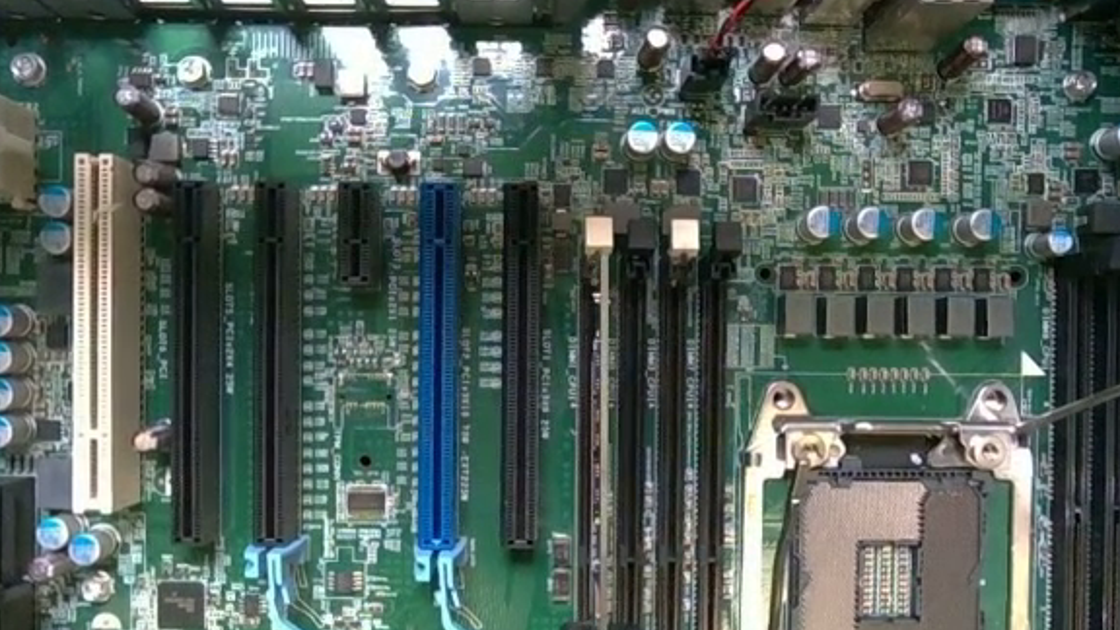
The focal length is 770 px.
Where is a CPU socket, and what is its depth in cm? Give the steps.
Pixel: (887, 574)
Edges: (741, 566), (1033, 566)
Apparent size = 1033 − 741 = 292 px
Real size ≈ 7.8 cm
Distance = focal length × real size ÷ apparent size = 770 × 7.8 ÷ 292 = 20.6 cm
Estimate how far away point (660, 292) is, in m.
0.20
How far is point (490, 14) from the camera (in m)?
0.19
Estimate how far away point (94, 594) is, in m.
0.19
